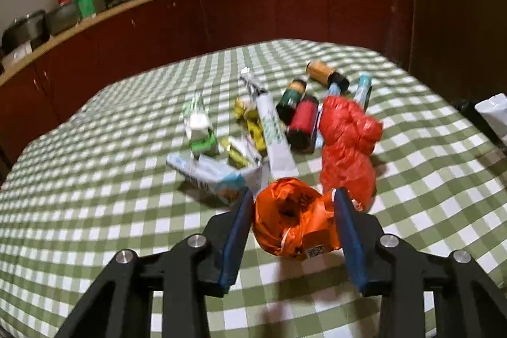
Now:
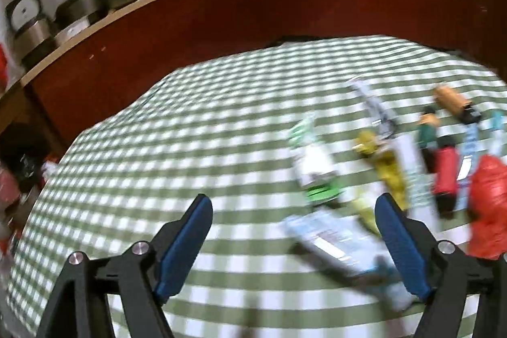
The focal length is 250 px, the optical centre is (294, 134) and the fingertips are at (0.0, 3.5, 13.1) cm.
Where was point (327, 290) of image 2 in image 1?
[202, 211]
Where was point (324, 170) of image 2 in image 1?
[202, 126]
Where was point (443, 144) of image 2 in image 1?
[302, 100]
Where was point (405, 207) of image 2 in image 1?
[264, 147]
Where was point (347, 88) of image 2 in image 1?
[238, 78]
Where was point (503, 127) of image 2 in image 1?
[370, 85]
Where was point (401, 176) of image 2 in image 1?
[260, 125]
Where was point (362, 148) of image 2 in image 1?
[236, 112]
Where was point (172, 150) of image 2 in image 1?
[101, 141]
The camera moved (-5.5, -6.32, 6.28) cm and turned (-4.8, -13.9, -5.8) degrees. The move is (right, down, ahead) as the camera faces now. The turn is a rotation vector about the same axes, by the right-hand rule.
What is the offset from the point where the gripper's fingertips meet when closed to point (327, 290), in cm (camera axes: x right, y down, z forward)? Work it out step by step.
Match in image 1: (202, 211)
Lens distortion: too large to triangulate
Estimated depth ~ 14.5 cm
Right of the camera ~ 2.2 cm
Down from the camera ~ 10.6 cm
Offset = (right, down, depth) - fingertips = (2.2, 10.6, 14.5) - (0.0, 3.5, 13.1) = (2.2, 7.1, 1.4) cm
Is that point where the fingertips would close? no
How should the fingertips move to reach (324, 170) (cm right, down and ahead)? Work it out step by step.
Match in image 1: (202, 126)
Lens distortion: small
Without the rotation = (202, 126) rotated by (4.8, 13.9, 5.8) degrees = (268, 100)
Parallax in y = 100 - 170 = -70 px
Pixels from centre = 100 - 134 = -34 px
Depth = (focal length * move down - pixels from centre * move ahead) / parallax = (250 * (-6.32) - (-34) * 6.28) / (-70) = (-1580 - (-213.52)) / (-70) = -1366.48 / (-70) = 19.5 cm
Right of the camera = (x - centre x) * depth / focal length = (324 - 294) * 19.5 / 250 = 2.3 cm
Down from the camera = (y - centre y) * depth / focal length = (170 - 134) * 19.5 / 250 = 2.8 cm
Offset = (right, down, depth) - fingertips = (2.3, 2.8, 19.5) - (0.0, 3.5, 13.1) = (2.3, -0.7, 6.4) cm
Is that point where the fingertips would close? no
